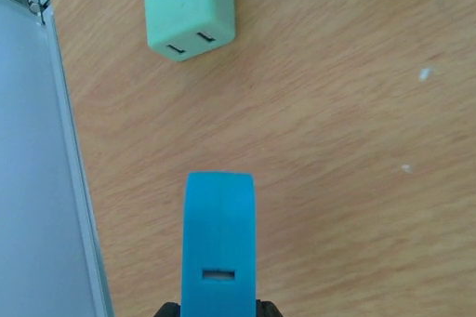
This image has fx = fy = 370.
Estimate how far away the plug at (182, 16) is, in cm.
18.1
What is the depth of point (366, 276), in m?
0.137
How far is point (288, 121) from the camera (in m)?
0.160
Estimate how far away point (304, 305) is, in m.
0.150
